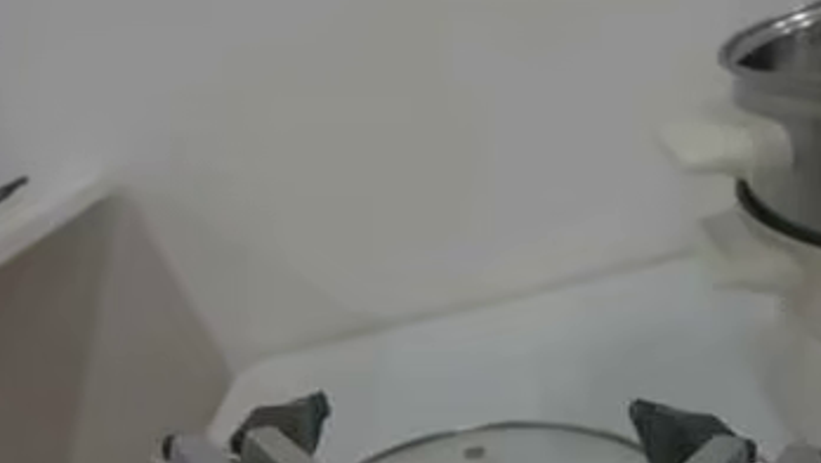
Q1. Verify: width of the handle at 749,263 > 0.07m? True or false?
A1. false

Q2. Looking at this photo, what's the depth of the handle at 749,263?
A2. I'd say 0.367m.

